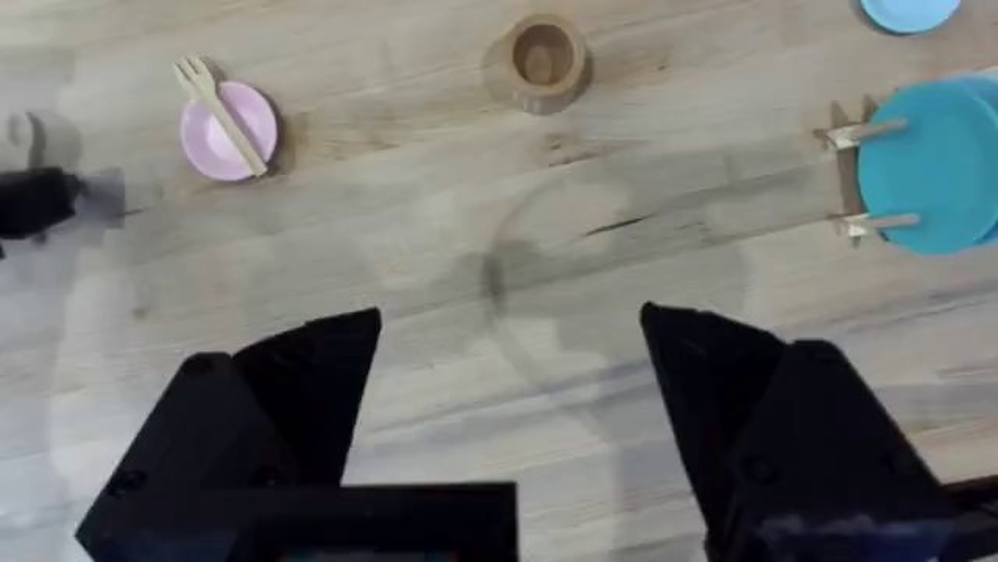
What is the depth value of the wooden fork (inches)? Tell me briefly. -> Estimated at 18.4 inches.
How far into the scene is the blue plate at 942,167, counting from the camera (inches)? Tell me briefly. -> About 14.5 inches from the camera.
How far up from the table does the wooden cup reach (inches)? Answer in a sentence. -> It stands 2.3 inches high.
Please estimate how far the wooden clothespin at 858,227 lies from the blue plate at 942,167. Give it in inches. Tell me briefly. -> Somewhere around 2.9 inches.
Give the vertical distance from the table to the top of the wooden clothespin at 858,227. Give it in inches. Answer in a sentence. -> Its top is 2.6 inches up.
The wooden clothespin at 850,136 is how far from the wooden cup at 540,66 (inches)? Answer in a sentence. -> I'd say 9.4 inches.
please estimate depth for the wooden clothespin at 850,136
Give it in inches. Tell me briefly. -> 16.7 inches or so.
